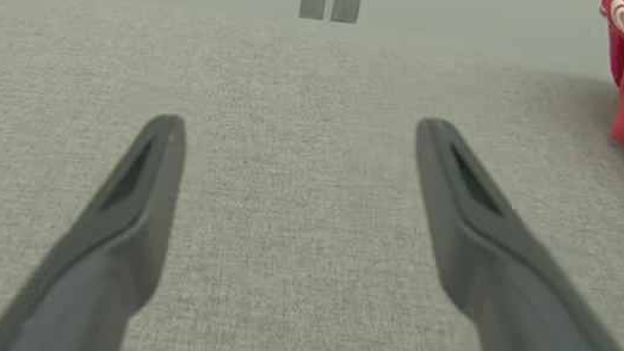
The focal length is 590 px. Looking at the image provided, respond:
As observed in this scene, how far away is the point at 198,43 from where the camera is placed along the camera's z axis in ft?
1.283

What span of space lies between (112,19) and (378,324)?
0.304 m

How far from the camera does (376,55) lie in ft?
1.352

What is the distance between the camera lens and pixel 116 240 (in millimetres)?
77

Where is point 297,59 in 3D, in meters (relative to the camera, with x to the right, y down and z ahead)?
(-0.009, -0.080, 0.389)

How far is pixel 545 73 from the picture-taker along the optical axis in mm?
422

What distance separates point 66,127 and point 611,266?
0.893 ft

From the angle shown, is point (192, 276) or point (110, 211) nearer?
point (110, 211)

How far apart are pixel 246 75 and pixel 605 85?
0.257m

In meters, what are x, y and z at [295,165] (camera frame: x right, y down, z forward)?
(-0.008, -0.006, 0.297)

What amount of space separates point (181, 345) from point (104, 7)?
0.312 meters

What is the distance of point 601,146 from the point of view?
13.65 inches

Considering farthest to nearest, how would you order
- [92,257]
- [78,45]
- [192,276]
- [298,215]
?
[78,45] → [298,215] → [192,276] → [92,257]

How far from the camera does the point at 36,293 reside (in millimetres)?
69

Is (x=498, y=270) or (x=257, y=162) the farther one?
(x=257, y=162)

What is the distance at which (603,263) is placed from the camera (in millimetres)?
272

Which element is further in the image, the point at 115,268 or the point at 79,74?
the point at 79,74

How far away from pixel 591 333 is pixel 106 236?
0.061m

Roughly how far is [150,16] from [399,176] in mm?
244

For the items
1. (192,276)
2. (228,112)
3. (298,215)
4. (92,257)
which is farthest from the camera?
(228,112)

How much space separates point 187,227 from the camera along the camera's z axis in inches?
10.06

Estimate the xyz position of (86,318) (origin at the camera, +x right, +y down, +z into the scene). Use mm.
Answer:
(-27, 17, 70)

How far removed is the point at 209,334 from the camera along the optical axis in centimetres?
22.0
